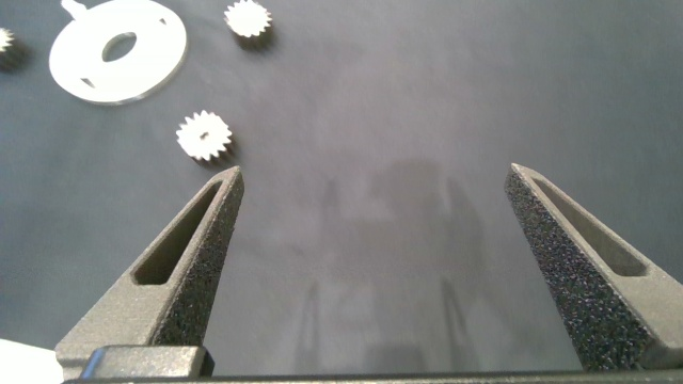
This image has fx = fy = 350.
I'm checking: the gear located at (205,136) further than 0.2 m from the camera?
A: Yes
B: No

A

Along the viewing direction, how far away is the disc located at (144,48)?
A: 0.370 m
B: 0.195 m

A

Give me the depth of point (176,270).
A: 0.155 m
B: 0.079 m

B

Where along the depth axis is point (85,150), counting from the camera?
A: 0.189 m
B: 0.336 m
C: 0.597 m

B

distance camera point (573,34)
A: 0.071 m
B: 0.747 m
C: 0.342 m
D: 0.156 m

C

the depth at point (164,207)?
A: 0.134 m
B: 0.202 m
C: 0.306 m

C

